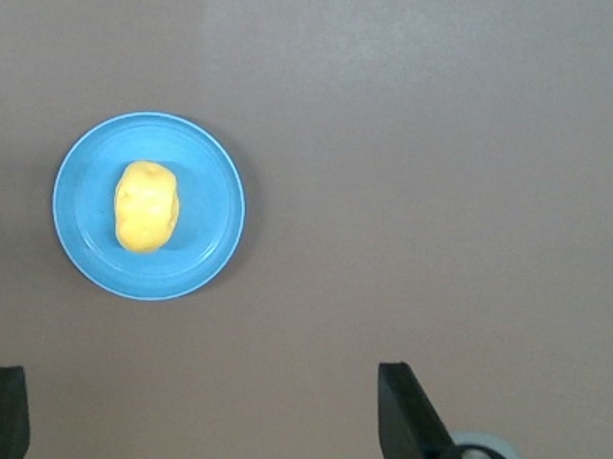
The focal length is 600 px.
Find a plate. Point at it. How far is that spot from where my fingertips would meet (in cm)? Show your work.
Where the fingertips would meet: pixel (203, 375), depth ≈ 16.4 cm
Plate: pixel (202, 244), depth ≈ 63.6 cm
Ahead = object depth − fingertip depth = 63.6 − 16.4 = 47.2 cm
Right of the fingertips ≈ -3.2 cm
Down from the fingertips ≈ 3.2 cm
Total distance = √(ahead² + right² + down²) = √(47.2² + (-3.2)² + 3.2²) = 47.4 cm
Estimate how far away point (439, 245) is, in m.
0.644
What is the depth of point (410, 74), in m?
0.621
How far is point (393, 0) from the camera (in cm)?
61.1
